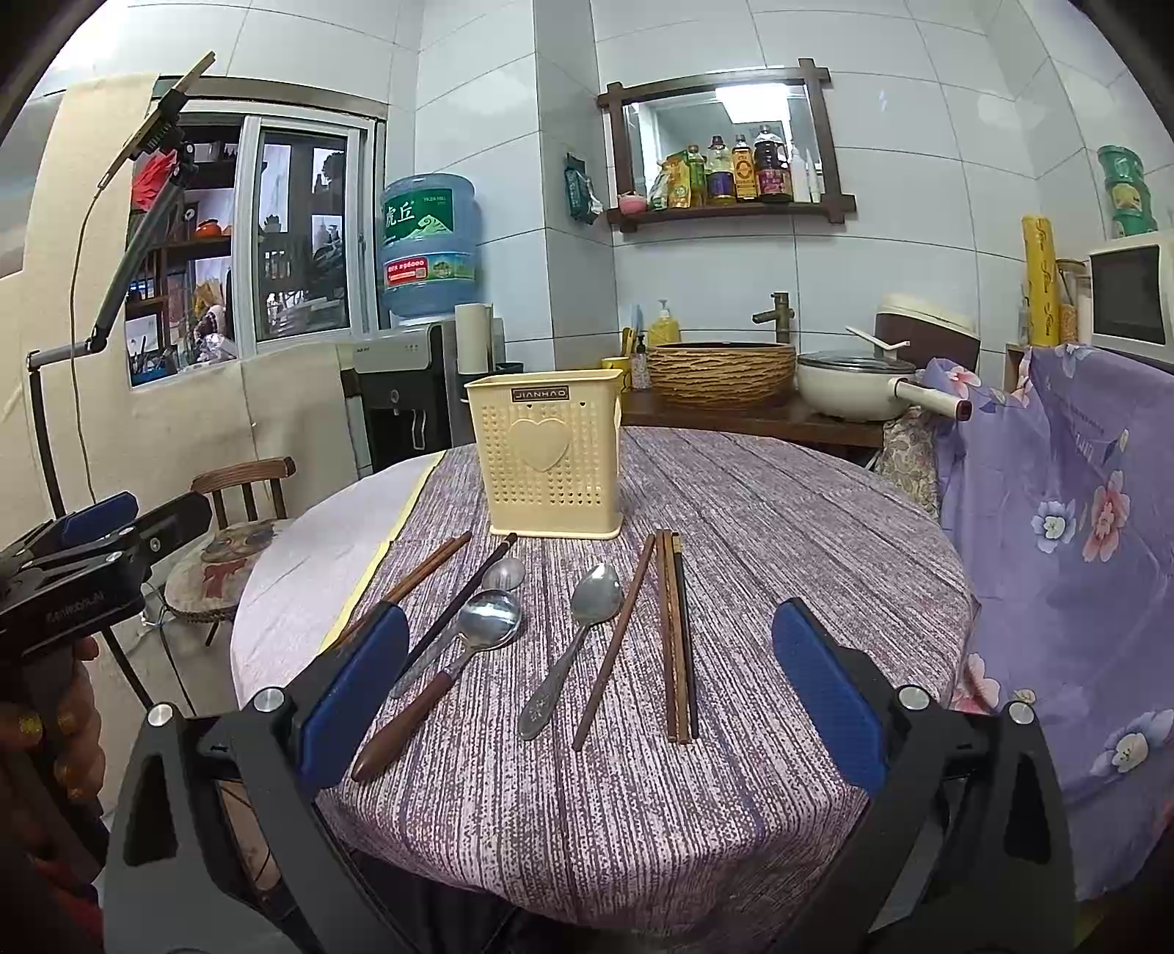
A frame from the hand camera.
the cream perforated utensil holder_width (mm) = 132
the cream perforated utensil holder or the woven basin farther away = woven basin
